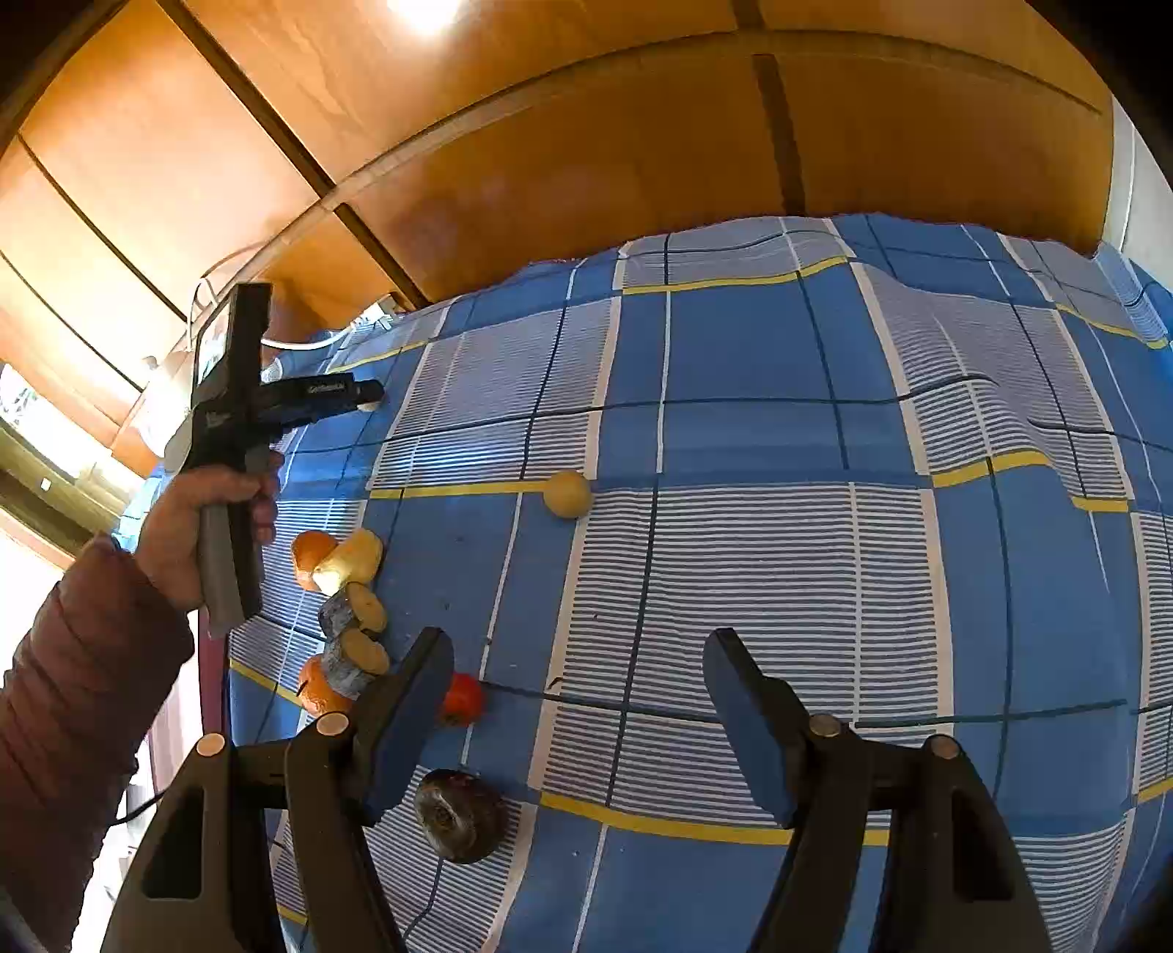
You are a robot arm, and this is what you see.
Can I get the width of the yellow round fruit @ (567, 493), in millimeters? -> Roughly 25 mm.
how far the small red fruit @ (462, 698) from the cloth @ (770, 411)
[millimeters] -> Just about 204 mm.
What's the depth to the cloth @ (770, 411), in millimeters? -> 212 mm or so.
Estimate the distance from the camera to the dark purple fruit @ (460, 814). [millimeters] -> Depth: 154 mm.
